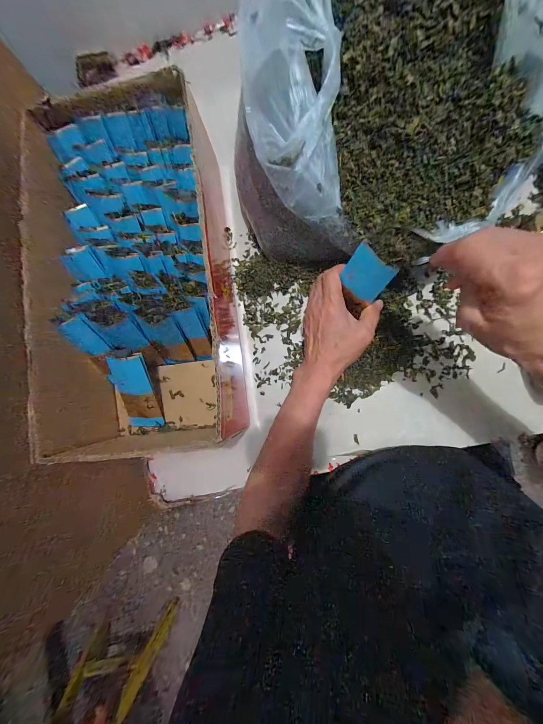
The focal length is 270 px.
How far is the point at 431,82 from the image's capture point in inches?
12.02

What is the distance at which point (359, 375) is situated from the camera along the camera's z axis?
40.0 cm

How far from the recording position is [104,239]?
371 mm

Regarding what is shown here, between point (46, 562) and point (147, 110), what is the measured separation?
54.3 centimetres

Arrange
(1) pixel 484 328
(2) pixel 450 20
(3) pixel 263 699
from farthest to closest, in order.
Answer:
1. (2) pixel 450 20
2. (3) pixel 263 699
3. (1) pixel 484 328

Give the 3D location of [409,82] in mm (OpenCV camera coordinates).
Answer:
(153, -311, 302)

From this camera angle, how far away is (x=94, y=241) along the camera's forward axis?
1.226 feet

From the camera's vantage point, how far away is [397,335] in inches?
15.74

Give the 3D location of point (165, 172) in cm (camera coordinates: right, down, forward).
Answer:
(-14.0, -25.0, 35.7)

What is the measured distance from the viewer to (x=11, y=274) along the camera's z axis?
313 millimetres

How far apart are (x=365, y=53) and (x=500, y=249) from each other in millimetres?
266

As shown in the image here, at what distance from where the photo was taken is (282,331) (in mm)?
427

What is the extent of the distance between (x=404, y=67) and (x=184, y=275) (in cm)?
33.4

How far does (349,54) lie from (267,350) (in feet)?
1.129

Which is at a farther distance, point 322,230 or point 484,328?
point 322,230

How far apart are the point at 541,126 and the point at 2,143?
0.634 meters

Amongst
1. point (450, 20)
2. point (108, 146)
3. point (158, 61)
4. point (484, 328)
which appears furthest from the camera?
point (158, 61)

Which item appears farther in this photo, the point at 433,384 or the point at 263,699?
the point at 433,384

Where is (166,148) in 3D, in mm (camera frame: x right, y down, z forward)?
(-136, -277, 352)

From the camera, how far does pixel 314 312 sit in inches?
13.86

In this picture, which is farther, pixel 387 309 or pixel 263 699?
pixel 387 309

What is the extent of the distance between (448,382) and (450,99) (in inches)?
13.40

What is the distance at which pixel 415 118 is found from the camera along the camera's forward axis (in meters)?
0.316
